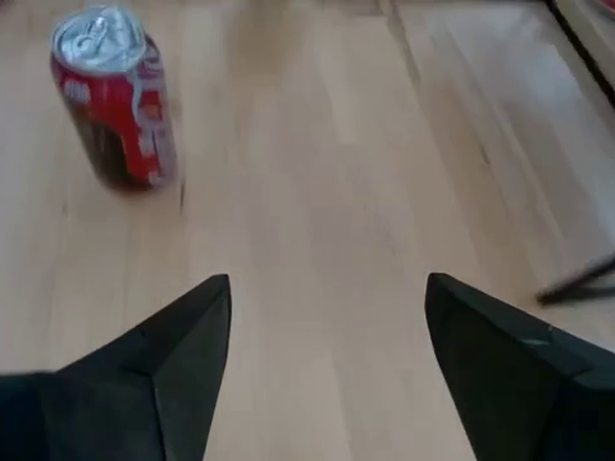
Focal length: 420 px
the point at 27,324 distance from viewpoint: 10.6 in.
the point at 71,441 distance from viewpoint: 1.6 in.
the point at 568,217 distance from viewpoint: 15.7 in.
